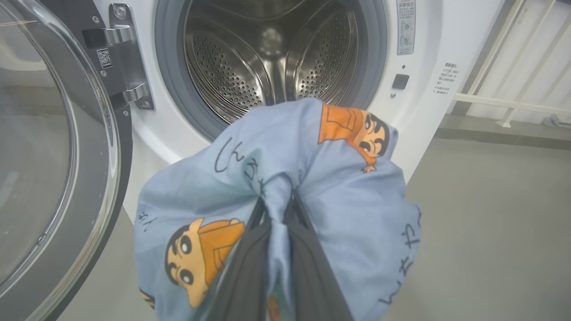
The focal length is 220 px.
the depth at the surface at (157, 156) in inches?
14.0 inches.
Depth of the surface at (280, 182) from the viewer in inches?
3.5 inches.
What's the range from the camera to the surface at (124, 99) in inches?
10.9 inches.
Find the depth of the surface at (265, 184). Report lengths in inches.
3.5 inches.
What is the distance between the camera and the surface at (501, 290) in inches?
20.4 inches.
